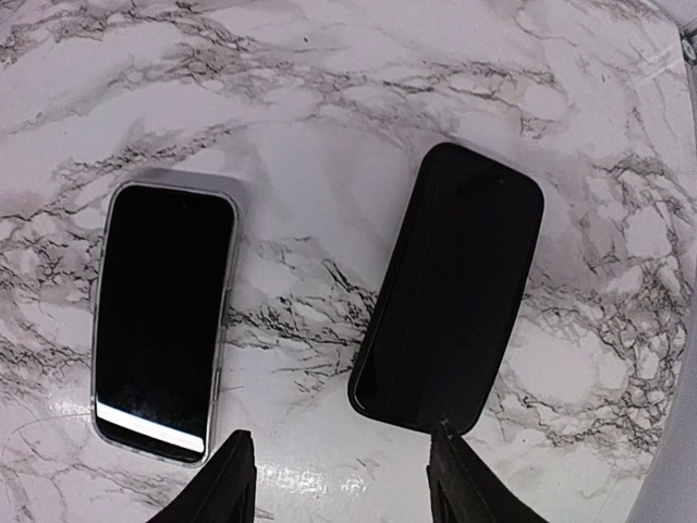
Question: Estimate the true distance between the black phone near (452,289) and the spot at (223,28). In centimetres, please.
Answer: 20.5cm

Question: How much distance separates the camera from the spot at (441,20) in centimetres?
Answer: 20.6cm

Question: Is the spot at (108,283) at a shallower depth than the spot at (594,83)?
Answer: yes

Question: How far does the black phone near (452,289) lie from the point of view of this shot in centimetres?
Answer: 18.7cm

